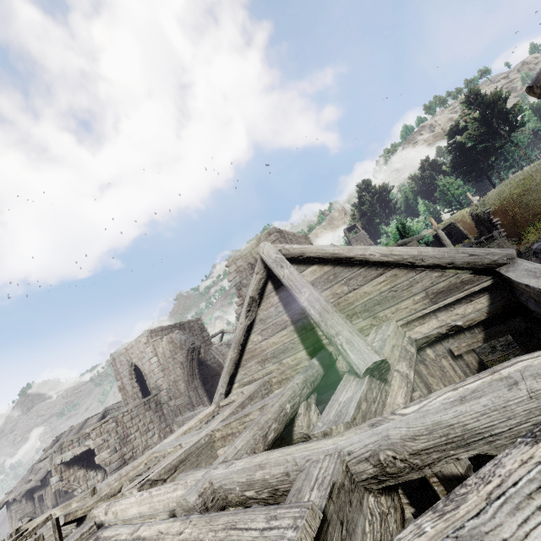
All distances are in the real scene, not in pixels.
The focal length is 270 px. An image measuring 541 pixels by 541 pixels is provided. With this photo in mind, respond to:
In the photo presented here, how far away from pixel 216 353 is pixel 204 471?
15258 millimetres

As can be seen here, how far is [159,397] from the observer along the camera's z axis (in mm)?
20234

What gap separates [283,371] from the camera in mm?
7449

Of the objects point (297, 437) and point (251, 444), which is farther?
point (297, 437)

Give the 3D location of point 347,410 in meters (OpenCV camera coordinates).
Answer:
(0.80, 1.46, 2.82)

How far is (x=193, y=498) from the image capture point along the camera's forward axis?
2824mm

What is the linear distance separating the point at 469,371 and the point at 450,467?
240 cm

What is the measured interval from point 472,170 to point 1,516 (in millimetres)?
139504

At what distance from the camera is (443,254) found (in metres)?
5.42

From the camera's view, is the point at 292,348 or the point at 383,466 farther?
the point at 292,348

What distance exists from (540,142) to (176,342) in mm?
88180

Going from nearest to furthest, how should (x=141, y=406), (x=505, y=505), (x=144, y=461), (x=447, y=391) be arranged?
(x=505, y=505)
(x=447, y=391)
(x=144, y=461)
(x=141, y=406)

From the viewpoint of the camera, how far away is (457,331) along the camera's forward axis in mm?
5645

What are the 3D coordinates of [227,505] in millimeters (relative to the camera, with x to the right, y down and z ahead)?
(-464, 2562, 2943)

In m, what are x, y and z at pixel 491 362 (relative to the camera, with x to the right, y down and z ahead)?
(8.14, 3.38, 9.96)

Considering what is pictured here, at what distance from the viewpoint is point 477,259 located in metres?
5.15

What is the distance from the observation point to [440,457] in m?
1.83

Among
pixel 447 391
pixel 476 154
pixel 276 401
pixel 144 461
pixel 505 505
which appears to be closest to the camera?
pixel 505 505

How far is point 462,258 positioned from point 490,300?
98cm

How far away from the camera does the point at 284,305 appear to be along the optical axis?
24.6ft

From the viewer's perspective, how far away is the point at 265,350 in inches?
312

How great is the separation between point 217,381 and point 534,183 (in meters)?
27.3

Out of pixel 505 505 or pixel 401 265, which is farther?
pixel 401 265
